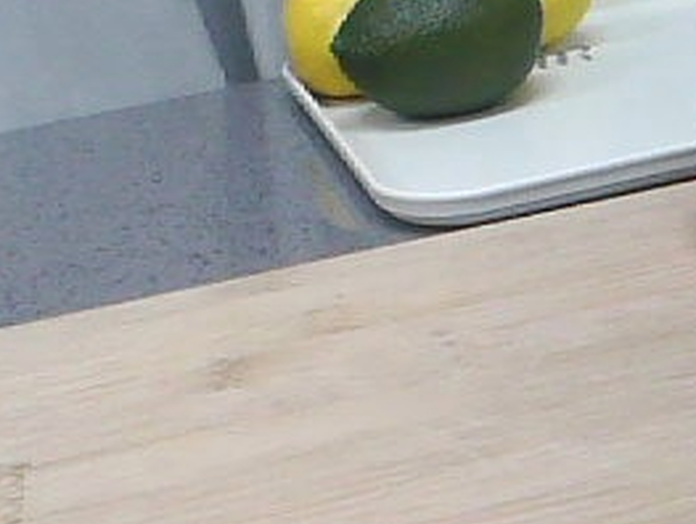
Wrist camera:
What distance is the spot at (x=602, y=62) from the camera at? Reply in plain English.
Answer:
The z-distance from the camera to the spot at (x=602, y=62) is 23.4 in.
Compare the depth of the spot at (x=191, y=80) and the spot at (x=570, y=514). Which is farther? Reply in plain English.
Answer:
Of the spot at (x=191, y=80) and the spot at (x=570, y=514), the one with the larger depth is the spot at (x=191, y=80).
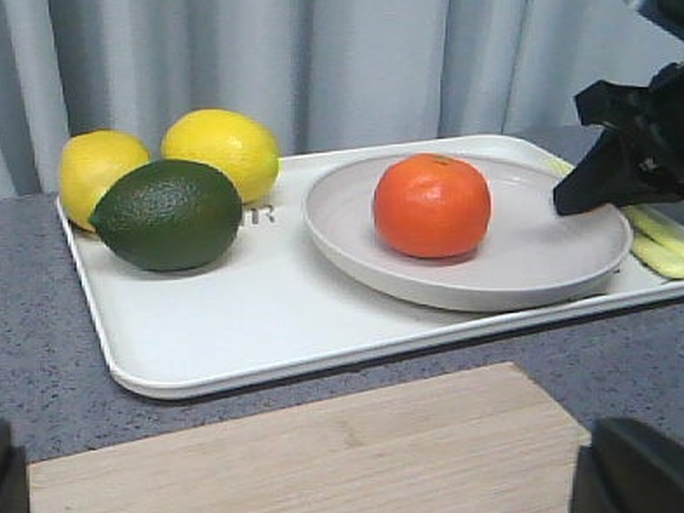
What distance is the spot at (x=326, y=195) from the camera at? Reply in plain English.
Answer:
The z-distance from the camera to the spot at (x=326, y=195) is 22.9 in.
Compare the depth of the spot at (x=42, y=475) and the spot at (x=585, y=197). Which is farther? Reply in plain English.
Answer:
Of the spot at (x=42, y=475) and the spot at (x=585, y=197), the one with the larger depth is the spot at (x=585, y=197).
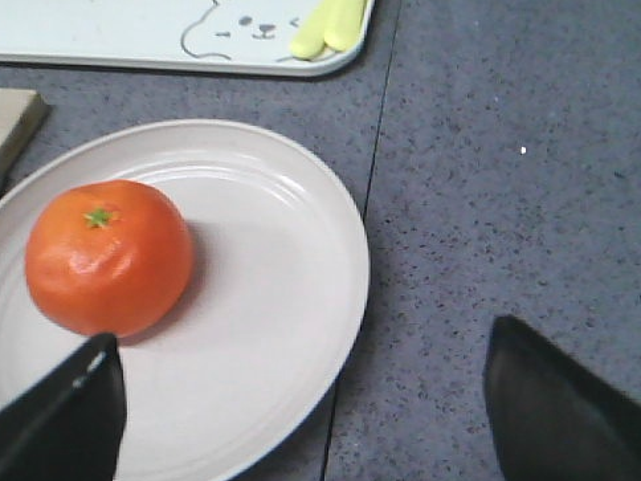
What distance is the spot at (x=386, y=263) from the camera at? Reply in plain English.
Answer:
The z-distance from the camera to the spot at (x=386, y=263) is 12.5 in.
Compare the depth of the spot at (x=297, y=109) and the spot at (x=600, y=281). Which is farther? Reply in plain English.
Answer:
Of the spot at (x=297, y=109) and the spot at (x=600, y=281), the one with the larger depth is the spot at (x=297, y=109).
